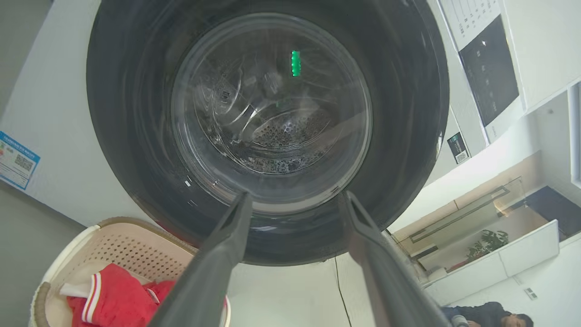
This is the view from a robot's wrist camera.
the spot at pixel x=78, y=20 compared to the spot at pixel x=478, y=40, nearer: the spot at pixel x=78, y=20
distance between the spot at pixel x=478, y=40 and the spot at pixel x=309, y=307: 96 cm
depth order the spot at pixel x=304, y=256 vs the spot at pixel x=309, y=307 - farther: the spot at pixel x=309, y=307
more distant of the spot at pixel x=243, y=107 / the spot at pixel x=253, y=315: the spot at pixel x=253, y=315
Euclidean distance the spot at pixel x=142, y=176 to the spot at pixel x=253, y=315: 54 cm
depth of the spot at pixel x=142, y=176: 31 cm
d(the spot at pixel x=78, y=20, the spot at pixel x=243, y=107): 22 cm
